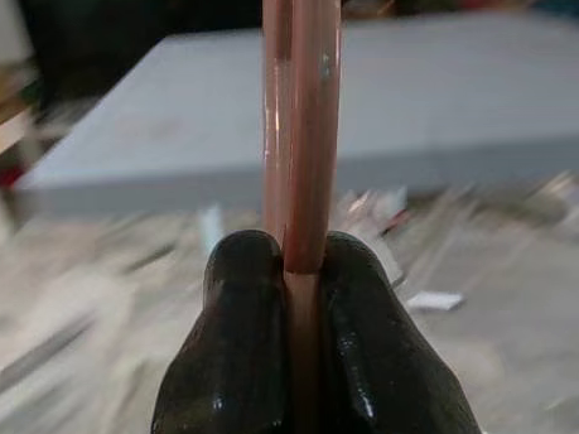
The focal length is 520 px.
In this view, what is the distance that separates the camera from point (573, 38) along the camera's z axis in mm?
864

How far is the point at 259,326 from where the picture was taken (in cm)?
6.6

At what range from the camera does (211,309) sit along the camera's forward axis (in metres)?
0.071

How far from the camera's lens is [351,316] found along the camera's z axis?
2.70 inches

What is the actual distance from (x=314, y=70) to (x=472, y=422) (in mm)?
48

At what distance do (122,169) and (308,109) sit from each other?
39.5 cm

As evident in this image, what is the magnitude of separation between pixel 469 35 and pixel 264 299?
896mm

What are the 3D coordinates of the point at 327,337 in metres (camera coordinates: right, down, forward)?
(0.005, 0.016, 0.070)

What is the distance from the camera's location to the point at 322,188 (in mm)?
75

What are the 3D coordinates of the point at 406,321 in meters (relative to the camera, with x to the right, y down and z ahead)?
(0.016, 0.014, 0.070)

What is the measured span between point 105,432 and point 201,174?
33.38 inches

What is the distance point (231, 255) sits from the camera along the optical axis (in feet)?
0.259

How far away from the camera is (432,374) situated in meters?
0.062

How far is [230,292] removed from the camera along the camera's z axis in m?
0.072

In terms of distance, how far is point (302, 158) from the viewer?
2.88 inches

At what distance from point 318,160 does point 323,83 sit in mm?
11

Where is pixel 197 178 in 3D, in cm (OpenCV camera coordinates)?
(-7.8, -3.2, 43.2)
